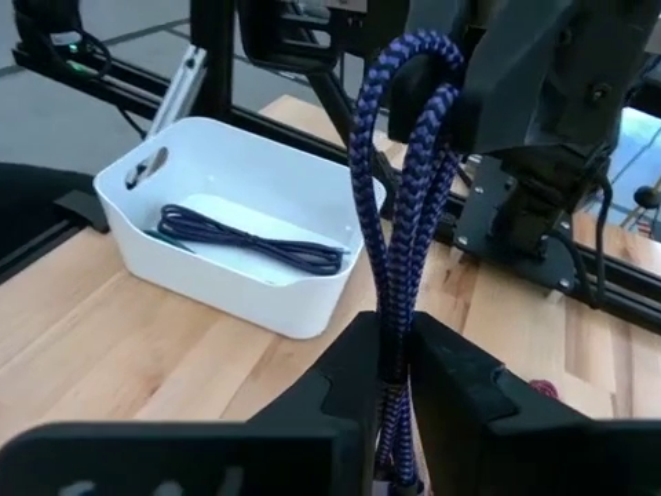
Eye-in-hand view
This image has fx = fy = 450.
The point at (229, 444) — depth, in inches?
1.4 inches
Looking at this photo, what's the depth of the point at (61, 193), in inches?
16.8 inches
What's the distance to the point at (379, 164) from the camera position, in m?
0.455 meters
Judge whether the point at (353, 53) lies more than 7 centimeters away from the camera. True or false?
true
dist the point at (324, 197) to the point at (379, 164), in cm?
7.7 centimeters
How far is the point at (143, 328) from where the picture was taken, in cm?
33.6 centimeters
